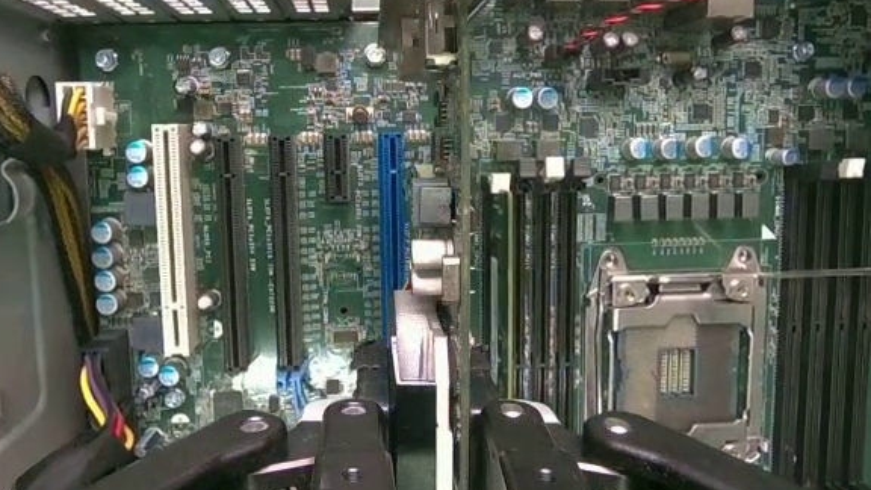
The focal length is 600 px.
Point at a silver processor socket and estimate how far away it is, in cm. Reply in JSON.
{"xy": [675, 351], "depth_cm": 24.0}
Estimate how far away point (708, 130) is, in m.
0.235
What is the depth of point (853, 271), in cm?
24.1
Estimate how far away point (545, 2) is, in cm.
22.4
